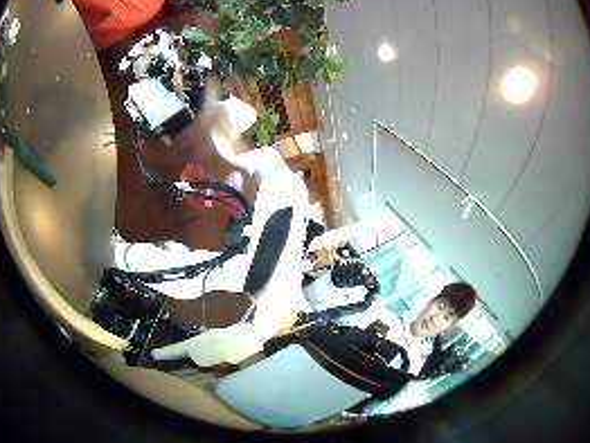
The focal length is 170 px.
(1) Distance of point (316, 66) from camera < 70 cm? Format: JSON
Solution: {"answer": false}
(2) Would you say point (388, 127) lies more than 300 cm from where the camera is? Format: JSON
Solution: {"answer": false}
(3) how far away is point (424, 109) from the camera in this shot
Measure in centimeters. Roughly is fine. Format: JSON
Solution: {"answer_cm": 137}
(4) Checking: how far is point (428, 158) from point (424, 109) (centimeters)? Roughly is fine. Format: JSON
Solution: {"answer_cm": 63}
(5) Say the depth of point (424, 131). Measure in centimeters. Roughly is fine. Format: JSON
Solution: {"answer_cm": 158}
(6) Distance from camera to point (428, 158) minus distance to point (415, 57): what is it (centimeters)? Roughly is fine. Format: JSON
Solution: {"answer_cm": 75}
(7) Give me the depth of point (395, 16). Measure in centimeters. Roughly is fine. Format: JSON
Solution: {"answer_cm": 75}
